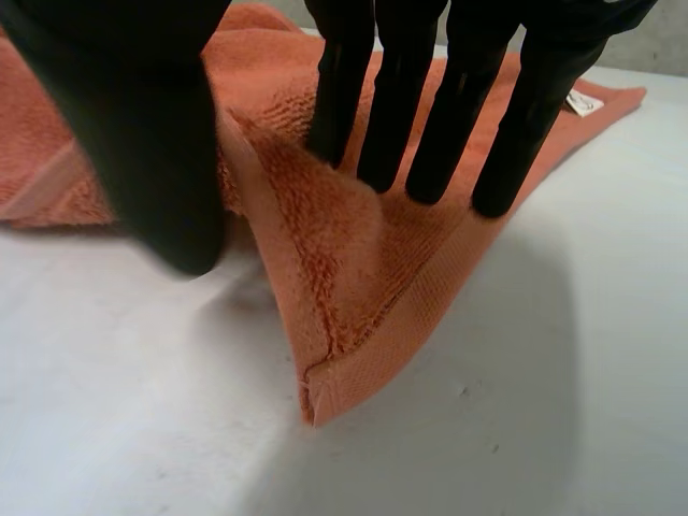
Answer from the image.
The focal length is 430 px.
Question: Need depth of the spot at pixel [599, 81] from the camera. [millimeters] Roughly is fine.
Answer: 443 millimeters

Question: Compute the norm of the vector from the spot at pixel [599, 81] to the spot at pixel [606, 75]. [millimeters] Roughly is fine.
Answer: 40 millimeters

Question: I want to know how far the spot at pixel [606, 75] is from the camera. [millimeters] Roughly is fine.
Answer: 470 millimeters

